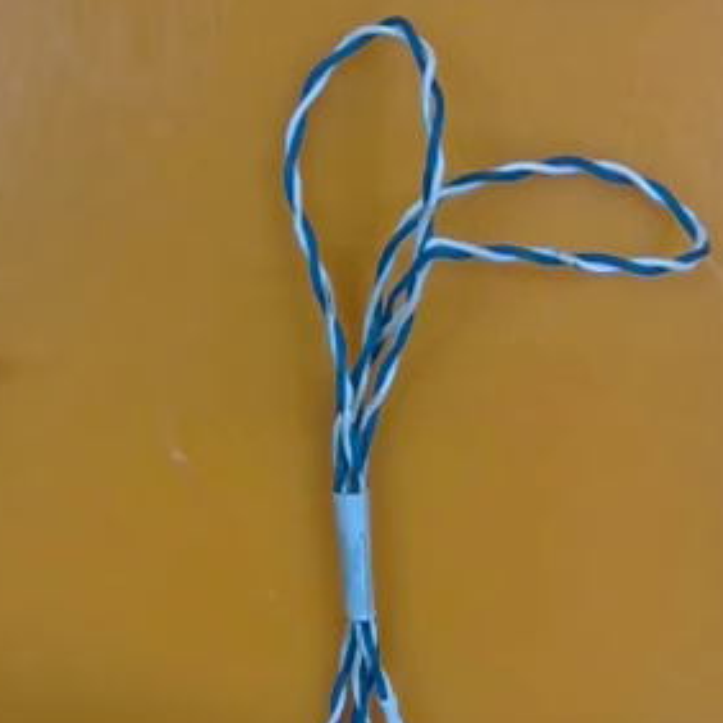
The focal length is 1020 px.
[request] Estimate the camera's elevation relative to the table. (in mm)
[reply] about 146 millimeters
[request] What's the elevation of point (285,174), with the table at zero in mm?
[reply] about 0 millimeters
